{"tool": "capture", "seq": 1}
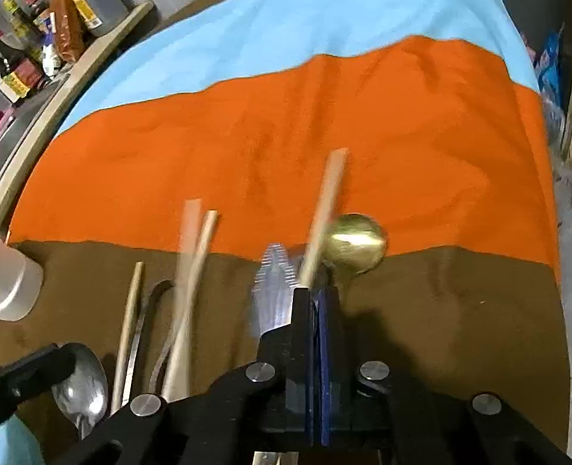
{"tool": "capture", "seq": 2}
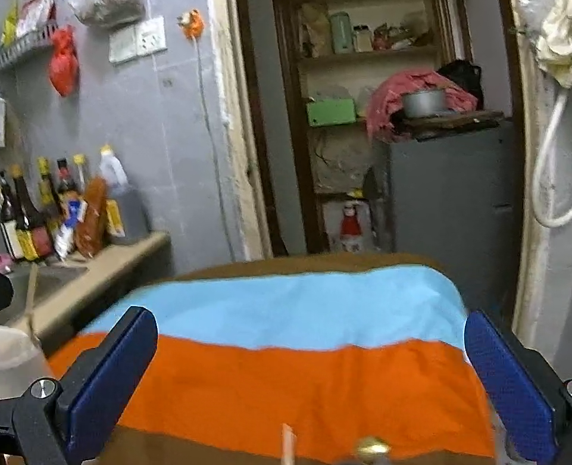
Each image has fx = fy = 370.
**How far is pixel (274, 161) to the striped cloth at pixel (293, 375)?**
178.1cm

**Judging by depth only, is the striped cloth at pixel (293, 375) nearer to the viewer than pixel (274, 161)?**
Yes

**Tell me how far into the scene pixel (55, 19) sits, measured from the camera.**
78.6cm

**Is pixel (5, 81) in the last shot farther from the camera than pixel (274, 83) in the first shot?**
Yes

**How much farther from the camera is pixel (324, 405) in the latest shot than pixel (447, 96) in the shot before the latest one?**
14.2cm

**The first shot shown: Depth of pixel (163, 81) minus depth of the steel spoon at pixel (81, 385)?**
16.5cm

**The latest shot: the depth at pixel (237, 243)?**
91.3cm

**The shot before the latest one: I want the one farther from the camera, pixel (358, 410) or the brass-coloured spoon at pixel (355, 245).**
The brass-coloured spoon at pixel (355, 245)

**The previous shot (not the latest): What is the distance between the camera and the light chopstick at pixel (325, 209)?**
17.4cm

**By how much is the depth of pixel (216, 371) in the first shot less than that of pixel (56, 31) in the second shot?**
60.0cm

